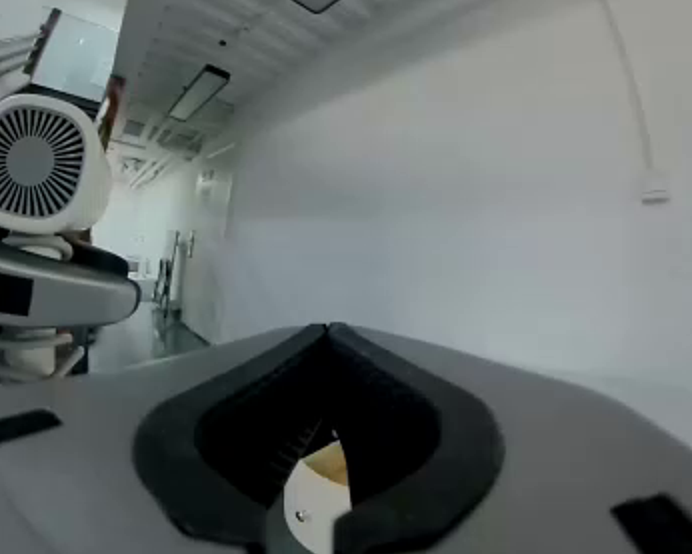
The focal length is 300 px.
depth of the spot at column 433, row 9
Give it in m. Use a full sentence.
The picture puts the spot at column 433, row 9 at a depth of 1.05 metres.
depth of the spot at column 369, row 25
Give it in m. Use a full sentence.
The picture puts the spot at column 369, row 25 at a depth of 1.35 metres.
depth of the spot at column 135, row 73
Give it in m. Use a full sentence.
The picture puts the spot at column 135, row 73 at a depth of 1.80 metres.
